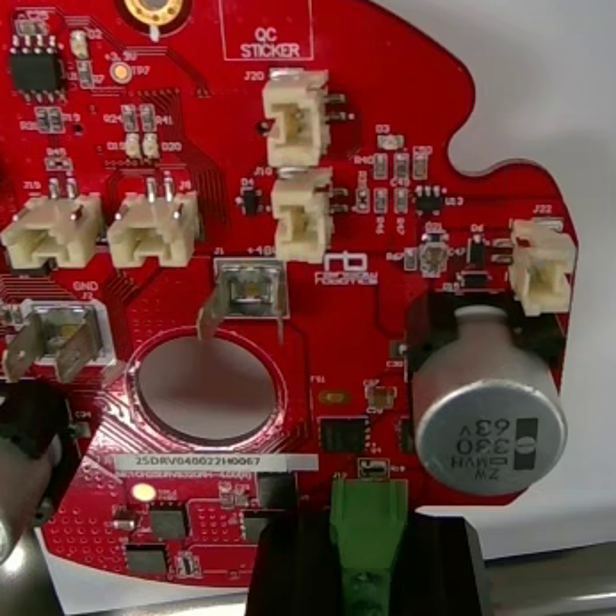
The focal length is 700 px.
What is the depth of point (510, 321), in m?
0.09
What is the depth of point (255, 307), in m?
0.09
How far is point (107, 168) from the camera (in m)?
0.08
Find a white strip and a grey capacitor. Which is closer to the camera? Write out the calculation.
White strip: pixel (193, 462), depth ≈ 10.3 cm
Grey capacitor: pixel (460, 429), depth ≈ 8.0 cm
Compare the depths: 8.0 < 10.3
Closer to the camera: grey capacitor
